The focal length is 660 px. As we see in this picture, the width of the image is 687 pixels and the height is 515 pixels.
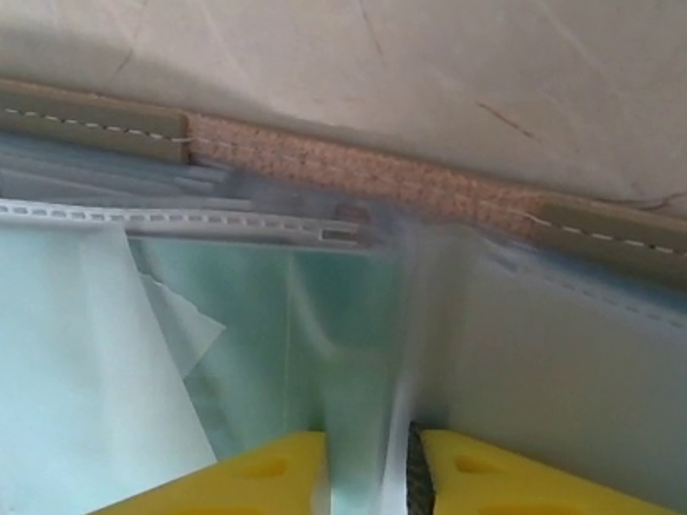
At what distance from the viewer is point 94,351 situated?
0.082 metres

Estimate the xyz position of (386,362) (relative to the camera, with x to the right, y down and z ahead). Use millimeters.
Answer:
(5, 13, 81)

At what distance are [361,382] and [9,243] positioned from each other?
1.74 inches

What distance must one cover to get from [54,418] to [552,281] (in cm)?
6.6

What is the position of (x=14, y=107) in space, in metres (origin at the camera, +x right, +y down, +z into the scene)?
(-0.045, -0.021, 0.090)

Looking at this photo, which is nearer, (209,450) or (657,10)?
(657,10)

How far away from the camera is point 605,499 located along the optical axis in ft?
0.227

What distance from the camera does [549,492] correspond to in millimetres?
71

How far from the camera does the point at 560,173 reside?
0.070 m

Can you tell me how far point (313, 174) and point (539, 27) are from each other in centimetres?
3.1

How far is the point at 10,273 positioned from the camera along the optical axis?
7.6 centimetres

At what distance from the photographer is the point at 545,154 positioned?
0.070m

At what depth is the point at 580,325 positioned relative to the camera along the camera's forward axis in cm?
6.9

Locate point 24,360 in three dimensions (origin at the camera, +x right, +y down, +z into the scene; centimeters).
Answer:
(-3.9, 1.3, 8.3)

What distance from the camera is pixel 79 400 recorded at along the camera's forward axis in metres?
0.087

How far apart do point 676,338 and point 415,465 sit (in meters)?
0.035

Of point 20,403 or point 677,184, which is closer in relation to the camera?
point 677,184

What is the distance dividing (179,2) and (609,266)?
0.188 feet

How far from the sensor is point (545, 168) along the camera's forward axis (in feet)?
0.231
